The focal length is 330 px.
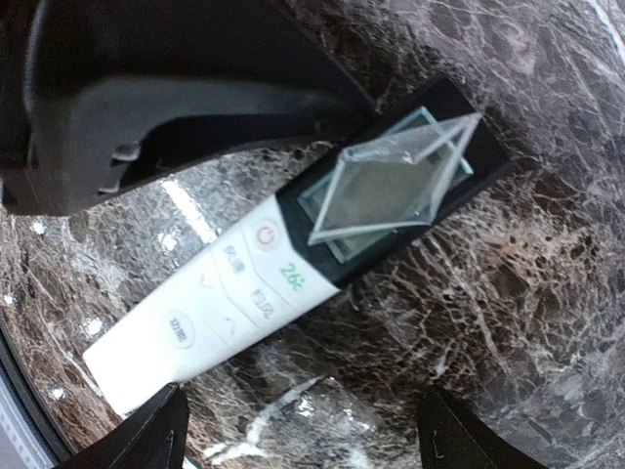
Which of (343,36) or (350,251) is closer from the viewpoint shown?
(350,251)

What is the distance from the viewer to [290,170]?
0.10m

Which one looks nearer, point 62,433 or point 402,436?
point 402,436

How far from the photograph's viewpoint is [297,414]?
0.11m

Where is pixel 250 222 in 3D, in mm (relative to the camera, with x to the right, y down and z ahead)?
(-13, -3, 81)

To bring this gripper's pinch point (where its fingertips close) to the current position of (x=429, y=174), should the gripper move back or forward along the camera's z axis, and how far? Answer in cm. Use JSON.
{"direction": "back", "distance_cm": 2.4}

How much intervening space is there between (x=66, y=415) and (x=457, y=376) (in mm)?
214

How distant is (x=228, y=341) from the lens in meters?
0.08

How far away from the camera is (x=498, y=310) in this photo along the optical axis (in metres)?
0.09

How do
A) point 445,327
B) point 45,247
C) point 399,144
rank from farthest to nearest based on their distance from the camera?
1. point 45,247
2. point 445,327
3. point 399,144

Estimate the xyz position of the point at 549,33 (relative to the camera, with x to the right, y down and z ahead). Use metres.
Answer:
(0.084, -0.068, 0.078)

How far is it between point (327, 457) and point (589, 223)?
0.398ft

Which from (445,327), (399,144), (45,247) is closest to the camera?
(399,144)

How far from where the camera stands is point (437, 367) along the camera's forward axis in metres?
0.09

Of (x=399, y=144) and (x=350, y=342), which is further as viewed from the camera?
(x=350, y=342)

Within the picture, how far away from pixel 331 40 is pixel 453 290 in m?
0.09

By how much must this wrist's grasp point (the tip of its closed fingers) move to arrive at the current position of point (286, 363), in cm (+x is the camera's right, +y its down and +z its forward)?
(-0.6, -0.8, 1.4)

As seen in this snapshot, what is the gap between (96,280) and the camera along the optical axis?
0.432 ft

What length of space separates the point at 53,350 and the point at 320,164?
183 mm

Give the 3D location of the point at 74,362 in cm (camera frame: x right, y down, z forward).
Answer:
(-12.2, 6.8, 14.1)

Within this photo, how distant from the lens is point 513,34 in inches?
3.22

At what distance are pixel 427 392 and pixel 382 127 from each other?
3.14 inches

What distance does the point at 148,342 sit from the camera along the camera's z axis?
0.300 feet

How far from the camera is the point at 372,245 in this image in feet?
0.24

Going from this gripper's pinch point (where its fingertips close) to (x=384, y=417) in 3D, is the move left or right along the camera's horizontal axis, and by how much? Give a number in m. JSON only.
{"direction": "right", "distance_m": 0.027}

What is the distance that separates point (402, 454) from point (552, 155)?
11.2cm

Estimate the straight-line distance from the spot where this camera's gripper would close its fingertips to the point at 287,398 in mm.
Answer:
17
